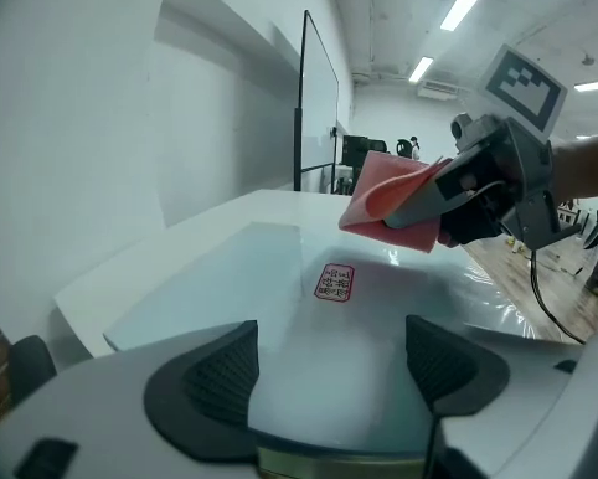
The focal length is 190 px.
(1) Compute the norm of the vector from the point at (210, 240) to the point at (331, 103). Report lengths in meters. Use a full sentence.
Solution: The direct distance between the point at (210, 240) and the point at (331, 103) works out to 1.653 m.
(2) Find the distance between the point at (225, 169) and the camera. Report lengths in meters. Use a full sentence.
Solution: The z-distance from the camera to the point at (225, 169) is 0.844 m.
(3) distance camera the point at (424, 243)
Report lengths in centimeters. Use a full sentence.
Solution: Looking through the camera, the point at (424, 243) is about 15.3 cm away.
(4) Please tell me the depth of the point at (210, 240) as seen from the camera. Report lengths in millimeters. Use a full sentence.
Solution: Relative to the camera, the point at (210, 240) sits at a depth of 382 mm.
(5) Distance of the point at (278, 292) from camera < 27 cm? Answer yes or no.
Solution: yes
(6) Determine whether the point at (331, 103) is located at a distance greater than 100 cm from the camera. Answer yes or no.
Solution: yes
